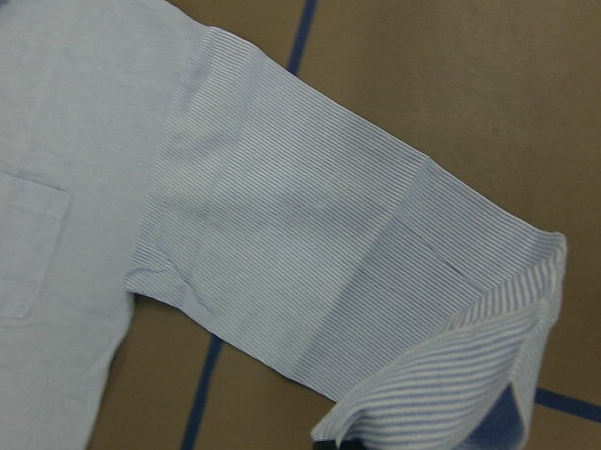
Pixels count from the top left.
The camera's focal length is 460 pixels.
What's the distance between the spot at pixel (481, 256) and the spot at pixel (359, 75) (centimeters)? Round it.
I'd say 16 centimeters.
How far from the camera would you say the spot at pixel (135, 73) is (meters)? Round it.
0.38 meters from the camera.
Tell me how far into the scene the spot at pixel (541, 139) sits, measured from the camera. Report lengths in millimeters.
It's 313 millimeters away.
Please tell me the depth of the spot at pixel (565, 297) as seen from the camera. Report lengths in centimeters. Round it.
I'd say 30 centimeters.
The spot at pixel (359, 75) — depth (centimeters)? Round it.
Estimated at 35 centimeters.
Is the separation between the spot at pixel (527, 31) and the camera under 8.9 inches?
nope
